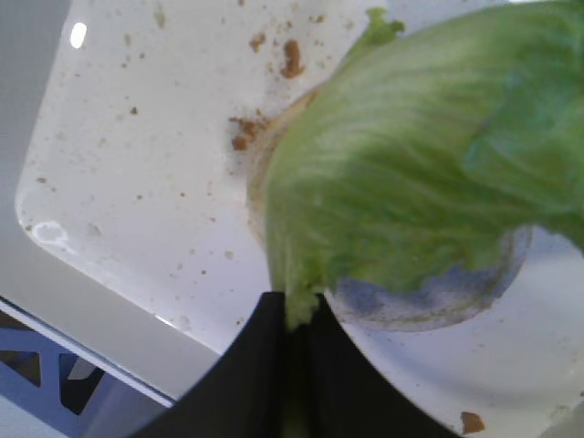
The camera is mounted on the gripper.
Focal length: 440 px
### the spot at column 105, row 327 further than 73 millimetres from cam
Yes.

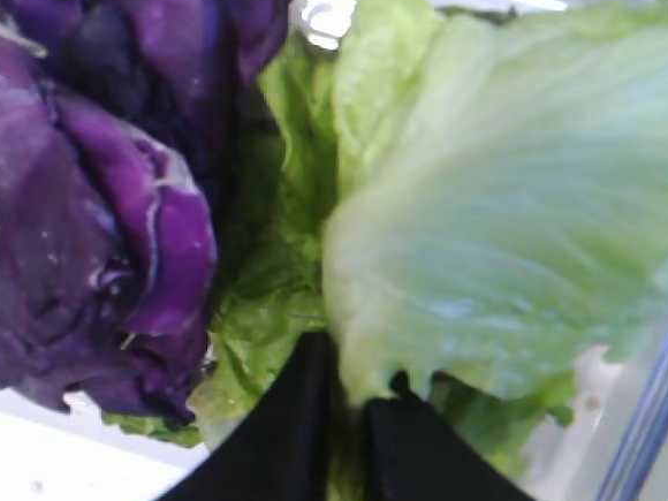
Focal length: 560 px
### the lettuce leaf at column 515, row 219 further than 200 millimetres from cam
No.

